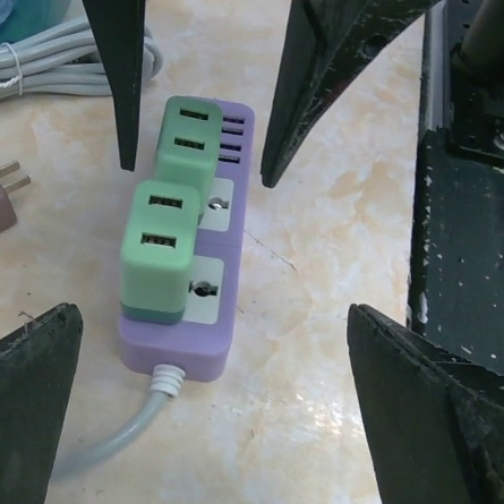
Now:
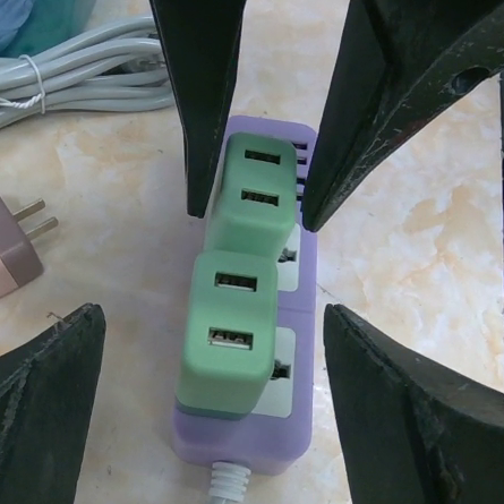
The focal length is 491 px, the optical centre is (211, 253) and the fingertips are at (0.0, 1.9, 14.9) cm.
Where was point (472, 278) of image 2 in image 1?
[384, 234]
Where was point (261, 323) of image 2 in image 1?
[184, 232]
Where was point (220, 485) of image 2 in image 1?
[158, 381]
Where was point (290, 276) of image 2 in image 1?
[222, 221]
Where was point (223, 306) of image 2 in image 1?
[155, 220]
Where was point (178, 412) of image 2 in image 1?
[124, 319]
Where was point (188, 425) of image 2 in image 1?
[131, 328]
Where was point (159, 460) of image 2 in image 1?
[110, 369]
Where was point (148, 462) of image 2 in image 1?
[102, 371]
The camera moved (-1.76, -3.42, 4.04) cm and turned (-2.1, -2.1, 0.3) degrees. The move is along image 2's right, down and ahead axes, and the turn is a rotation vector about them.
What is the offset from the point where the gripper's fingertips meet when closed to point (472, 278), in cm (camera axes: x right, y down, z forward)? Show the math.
Match in image 1: (384, 234)
Lens distortion: small
With the camera's turn undone = (384, 234) rotated by (2.1, 2.1, -0.3) degrees = (405, 215)
Disparity in x = 405 − 472 = -67 px
Pixels from centre = 405 − 211 = 194 px
Depth = (focal length × move right − pixels from centre × move ahead) / disparity = (491 × (-1.76) − 194 × 4.04) / (-67) = (-864.16 − 783.76) / (-67) = -1647.92 / (-67) = 24.6 cm
Right of the camera = (x − centre x) × depth / focal length = (472 − 211) × 24.6 / 491 = 13.1 cm
Down from the camera = (y − centre y) × depth / focal length = (278 − 253) × 24.6 / 491 = 1.3 cm
Offset = (right, down, depth) − fingertips = (13.1, 1.3, 24.6) − (0.0, 1.9, 14.9) = (13.1, -0.6, 9.7) cm
Between the fingers? no
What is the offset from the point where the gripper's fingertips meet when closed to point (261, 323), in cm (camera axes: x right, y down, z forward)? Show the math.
Match in image 1: (184, 232)
Lens distortion: small
With the camera's turn undone = (184, 232) rotated by (2.1, 2.1, -0.3) degrees = (202, 214)
Disparity in y = 214 − 323 = -109 px
Pixels from centre = 214 − 253 = -39 px
Depth = (focal length × move down − pixels from centre × move ahead) / disparity = (491 × (-3.42) − (-39) × 4.04) / (-109) = (-1679.22 − (-157.56)) / (-109) = -1521.66 / (-109) = 14.0 cm
Right of the camera = (x − centre x) × depth / focal length = (261 − 211) × 14.0 / 491 = 1.4 cm
Down from the camera = (y − centre y) × depth / focal length = (323 − 253) × 14.0 / 491 = 2.0 cm
Offset = (right, down, depth) − fingertips = (1.4, 2.0, 14.0) − (0.0, 1.9, 14.9) = (1.4, 0.1, -0.9) cm
Between the fingers? yes
